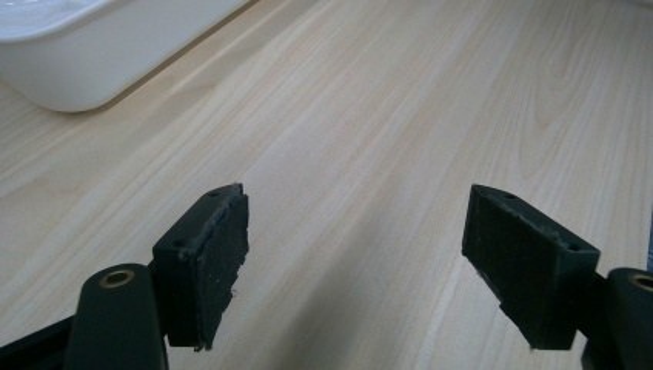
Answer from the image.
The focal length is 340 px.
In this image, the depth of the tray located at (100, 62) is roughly 146 mm.
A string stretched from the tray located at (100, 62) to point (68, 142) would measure 42 mm.
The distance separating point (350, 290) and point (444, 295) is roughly 42 mm.
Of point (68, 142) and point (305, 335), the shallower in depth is point (305, 335).
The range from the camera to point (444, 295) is 147 mm.
